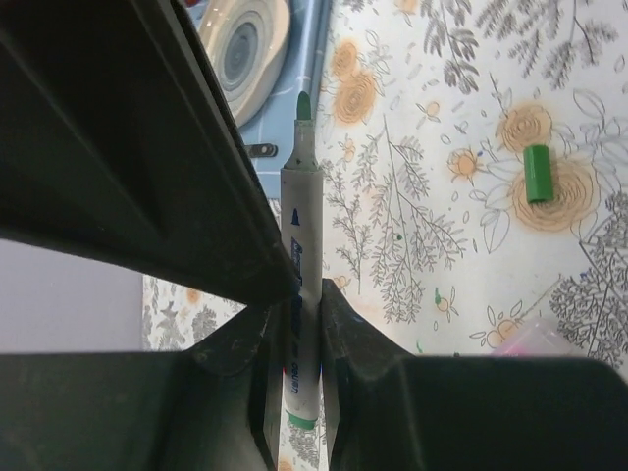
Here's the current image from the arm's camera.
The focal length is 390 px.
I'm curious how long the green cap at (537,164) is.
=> I'd put the green cap at (537,164) at 0.031 metres.
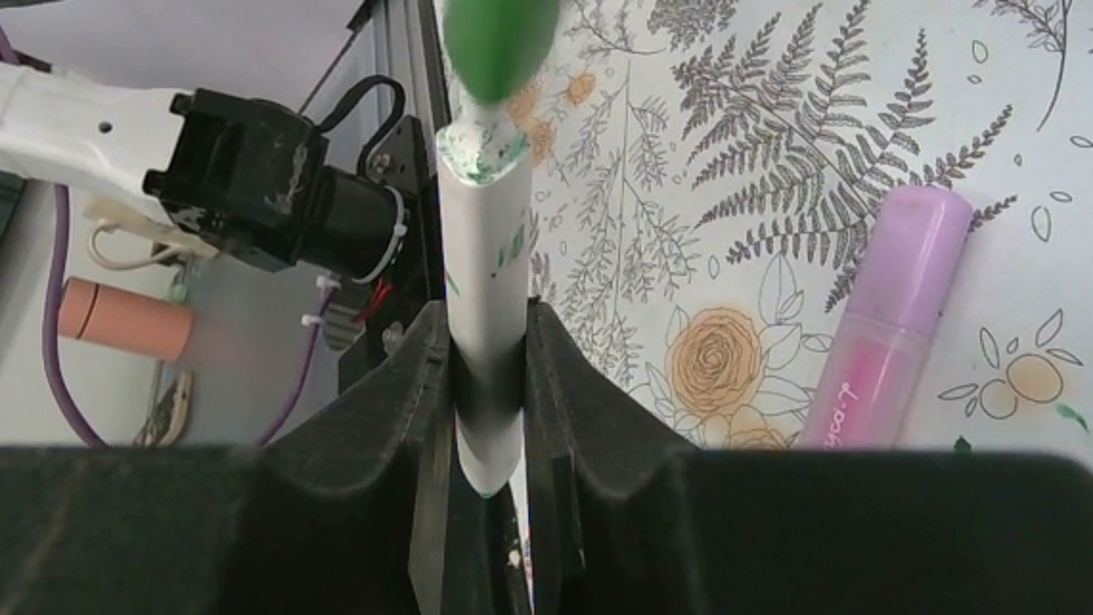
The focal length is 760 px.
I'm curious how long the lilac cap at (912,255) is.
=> I'd put the lilac cap at (912,255) at 0.039 metres.
